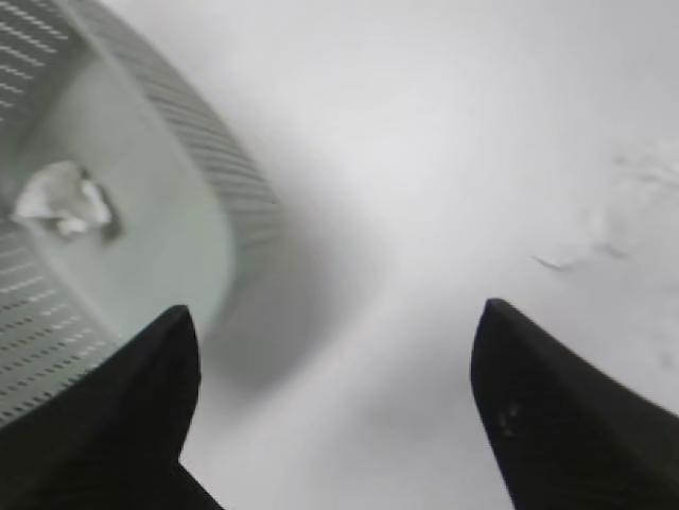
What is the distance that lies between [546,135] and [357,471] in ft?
0.784

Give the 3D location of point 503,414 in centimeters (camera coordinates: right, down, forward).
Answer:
(3.2, 3.5, 10.3)

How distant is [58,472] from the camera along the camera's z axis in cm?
6.3

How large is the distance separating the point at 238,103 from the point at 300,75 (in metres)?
0.048

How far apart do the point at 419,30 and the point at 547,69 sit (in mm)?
81

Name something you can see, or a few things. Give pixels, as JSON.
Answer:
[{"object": "basket", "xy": [203, 159]}]

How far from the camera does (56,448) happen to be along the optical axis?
67 millimetres

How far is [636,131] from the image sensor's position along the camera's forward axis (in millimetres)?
298

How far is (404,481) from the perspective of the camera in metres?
0.328

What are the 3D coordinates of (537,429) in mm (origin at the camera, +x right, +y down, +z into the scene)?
(33, 33, 89)

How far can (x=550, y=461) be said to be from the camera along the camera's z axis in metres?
0.084

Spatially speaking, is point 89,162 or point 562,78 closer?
point 562,78

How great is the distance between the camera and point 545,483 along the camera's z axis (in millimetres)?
86

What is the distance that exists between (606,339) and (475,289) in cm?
7.7

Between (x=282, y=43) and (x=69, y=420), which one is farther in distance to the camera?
(x=282, y=43)

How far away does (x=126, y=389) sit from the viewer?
84mm

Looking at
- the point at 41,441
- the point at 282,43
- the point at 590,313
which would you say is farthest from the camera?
the point at 282,43

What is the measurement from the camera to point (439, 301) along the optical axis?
0.323m
